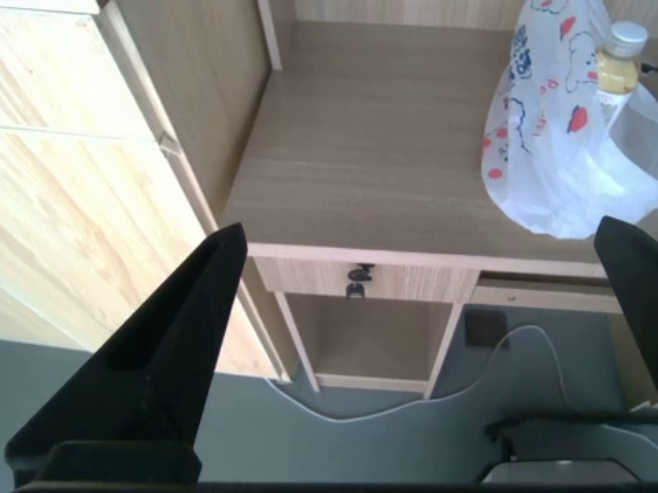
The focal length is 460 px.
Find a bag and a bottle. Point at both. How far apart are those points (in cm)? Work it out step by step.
Bag: pixel (566, 175), depth ≈ 47.7 cm
Bottle: pixel (618, 52), depth ≈ 47.1 cm
Offset in the image plane ≈ 13.9 cm
Depth offset = 47.7 - 47.1 = 0.6 cm
Total distance = √(offset in the image plane² + depth offset²) = √(13.9² + 0.6²) = 13.9 cm
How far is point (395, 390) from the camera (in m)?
1.14
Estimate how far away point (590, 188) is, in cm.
46.8
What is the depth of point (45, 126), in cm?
46.1
